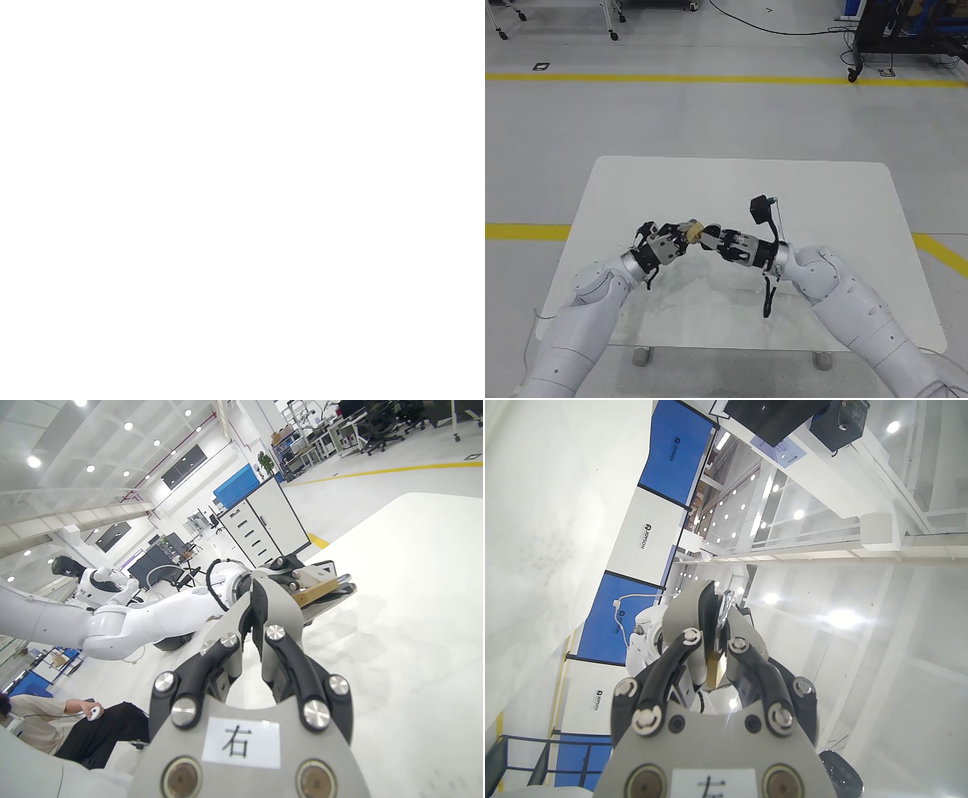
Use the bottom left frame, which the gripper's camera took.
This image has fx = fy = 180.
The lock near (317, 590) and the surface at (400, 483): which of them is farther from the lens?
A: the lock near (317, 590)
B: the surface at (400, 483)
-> B
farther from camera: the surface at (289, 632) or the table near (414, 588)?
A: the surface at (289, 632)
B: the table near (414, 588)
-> B
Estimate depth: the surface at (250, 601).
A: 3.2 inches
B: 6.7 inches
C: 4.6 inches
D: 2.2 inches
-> C
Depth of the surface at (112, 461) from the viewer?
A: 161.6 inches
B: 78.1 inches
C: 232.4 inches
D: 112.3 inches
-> A
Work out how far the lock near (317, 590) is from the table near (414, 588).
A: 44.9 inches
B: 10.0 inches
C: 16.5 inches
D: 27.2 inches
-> B
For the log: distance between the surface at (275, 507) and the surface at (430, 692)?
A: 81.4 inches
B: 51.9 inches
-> A
